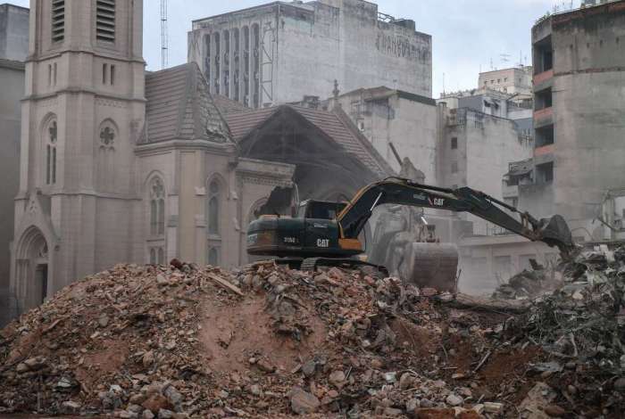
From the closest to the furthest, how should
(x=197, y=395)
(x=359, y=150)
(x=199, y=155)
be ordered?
1. (x=197, y=395)
2. (x=199, y=155)
3. (x=359, y=150)

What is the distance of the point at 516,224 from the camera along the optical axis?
32.9 metres

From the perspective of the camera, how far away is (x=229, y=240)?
187ft

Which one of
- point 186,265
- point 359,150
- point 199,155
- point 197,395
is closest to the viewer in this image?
point 197,395

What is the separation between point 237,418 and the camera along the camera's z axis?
21297 millimetres

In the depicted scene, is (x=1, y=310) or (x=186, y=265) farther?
(x=1, y=310)

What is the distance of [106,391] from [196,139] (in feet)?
111

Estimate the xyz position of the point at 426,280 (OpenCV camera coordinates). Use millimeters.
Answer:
(3432, 2140, 33406)

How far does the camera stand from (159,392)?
21875mm

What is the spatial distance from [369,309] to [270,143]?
121 feet

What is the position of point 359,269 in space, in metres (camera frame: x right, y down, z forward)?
(1.25, 1.61, 29.61)

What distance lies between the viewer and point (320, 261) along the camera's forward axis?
29.1 metres

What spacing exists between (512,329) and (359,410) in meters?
4.21

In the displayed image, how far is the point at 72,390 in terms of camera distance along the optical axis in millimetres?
23781

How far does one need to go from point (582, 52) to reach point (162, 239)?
92.8 ft

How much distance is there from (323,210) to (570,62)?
41.2 meters

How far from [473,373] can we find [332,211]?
8324 mm

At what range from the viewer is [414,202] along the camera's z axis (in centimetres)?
3105

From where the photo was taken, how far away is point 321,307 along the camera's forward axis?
2589 centimetres

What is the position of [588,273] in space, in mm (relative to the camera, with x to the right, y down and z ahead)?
(7111, 1643, 28516)

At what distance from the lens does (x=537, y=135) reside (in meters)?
71.6

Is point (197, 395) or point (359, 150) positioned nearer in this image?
point (197, 395)

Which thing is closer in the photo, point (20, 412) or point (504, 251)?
point (20, 412)
